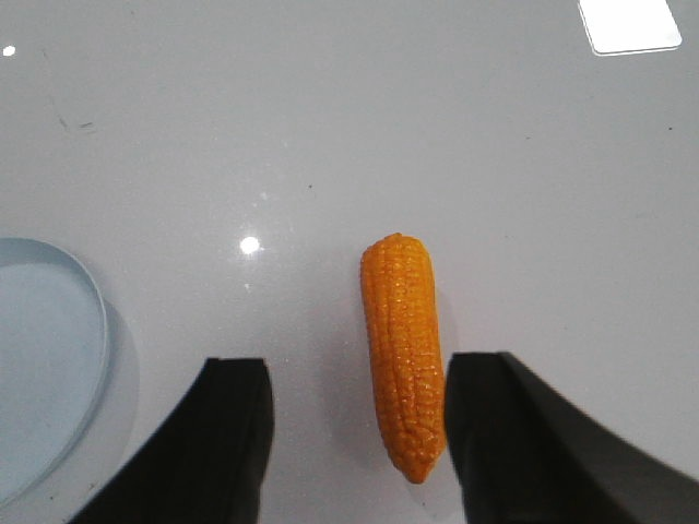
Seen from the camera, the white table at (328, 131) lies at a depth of 41.5 centimetres.
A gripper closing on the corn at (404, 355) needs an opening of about 3.8 centimetres.
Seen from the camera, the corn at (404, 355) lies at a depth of 28.0 centimetres.
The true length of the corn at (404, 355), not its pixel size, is 13.6 centimetres.
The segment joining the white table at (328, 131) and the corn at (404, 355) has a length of 20.4 centimetres.
